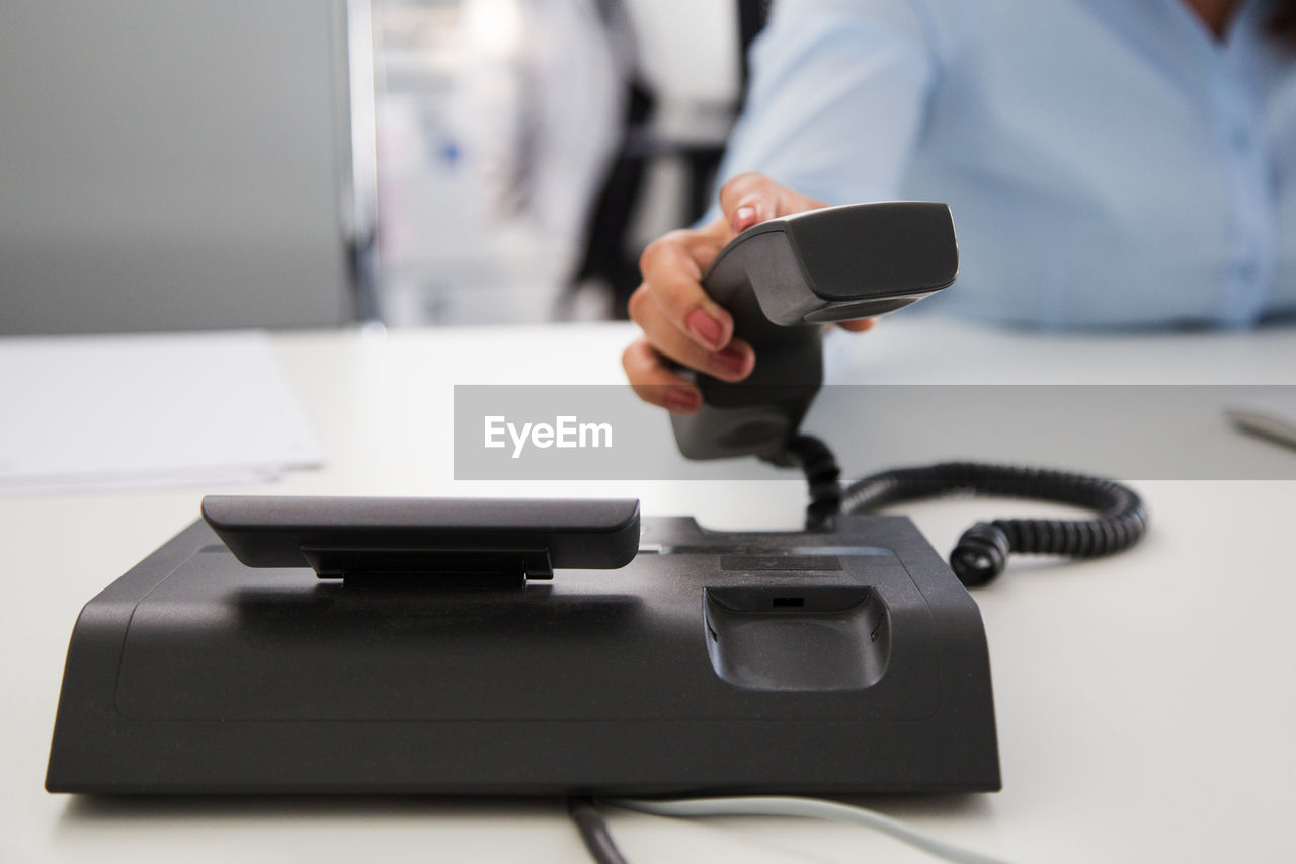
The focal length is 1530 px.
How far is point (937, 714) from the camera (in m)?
0.449
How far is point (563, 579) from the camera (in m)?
0.490
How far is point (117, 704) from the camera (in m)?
0.452
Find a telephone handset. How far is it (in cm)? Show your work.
Location: (806, 300)
Opposite edges: (679, 448), (910, 202)
Size in the image = √((910 − 679)² + (448 − 202)²) = 337 px
Real size ≈ 10.9 cm
Depth = focal length × real size ÷ size in the image = 1530 × 10.9 ÷ 337 = 49.5 cm
